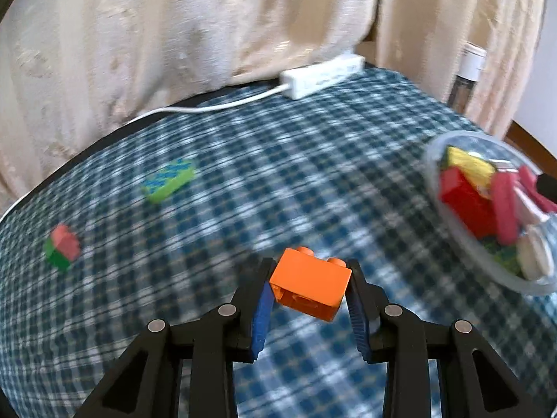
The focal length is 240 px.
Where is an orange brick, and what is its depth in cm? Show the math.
Pixel: (310, 283)
Endpoints: (275, 269), (345, 295)
Apparent span = √((345 − 275)² + (295 − 269)²) = 75 px
Real span ≈ 3.2 cm
Depth = focal length × real span / apparent span = 240 × 3.2 / 75 = 10.2 cm
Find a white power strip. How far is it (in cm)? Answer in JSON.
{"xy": [323, 75], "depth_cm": 36.2}
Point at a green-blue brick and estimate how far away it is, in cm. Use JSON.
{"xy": [170, 180], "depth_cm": 22.2}
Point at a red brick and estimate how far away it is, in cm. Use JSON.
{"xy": [465, 203], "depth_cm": 16.8}
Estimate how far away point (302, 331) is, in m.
0.15
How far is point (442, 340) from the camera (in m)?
0.06
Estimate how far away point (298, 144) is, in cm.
27.9
